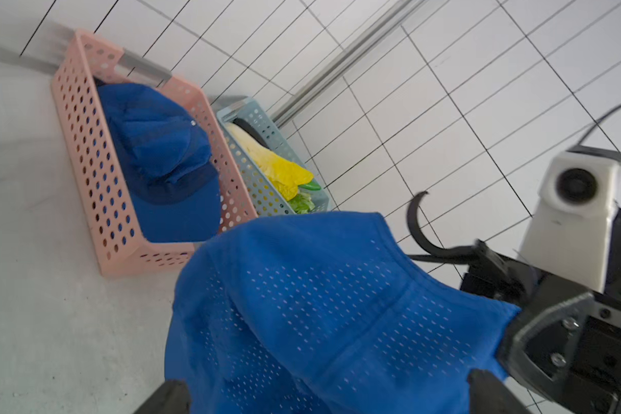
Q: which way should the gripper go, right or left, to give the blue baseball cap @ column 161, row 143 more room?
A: right
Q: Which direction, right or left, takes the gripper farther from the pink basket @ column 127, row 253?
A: right
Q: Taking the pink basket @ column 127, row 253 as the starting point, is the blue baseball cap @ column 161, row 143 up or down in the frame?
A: up
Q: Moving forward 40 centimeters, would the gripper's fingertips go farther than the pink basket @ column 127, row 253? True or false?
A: true
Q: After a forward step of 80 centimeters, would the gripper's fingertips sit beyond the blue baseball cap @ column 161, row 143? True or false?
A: true
